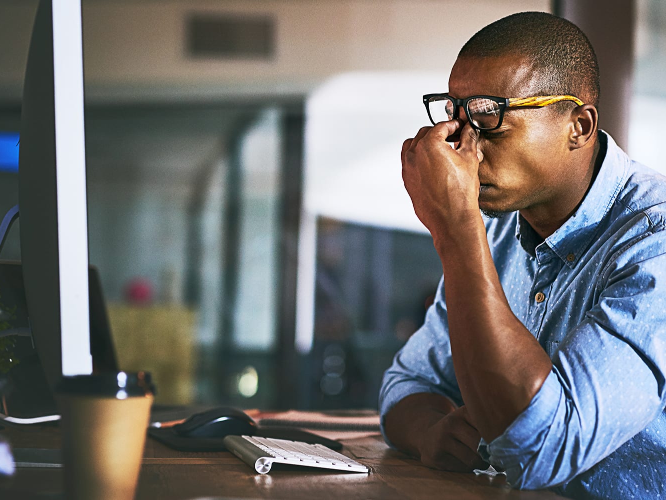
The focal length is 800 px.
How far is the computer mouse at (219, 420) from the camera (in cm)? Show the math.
Opposite edges: (172, 428), (253, 420)
Actual span ~ 13.1 cm
Apparent span = sqrt((253 - 172)**2 + (428 - 420)**2) = 81 px
Depth = focal length * actual span / apparent span = 800 * 13.1 / 81 = 129.4 cm
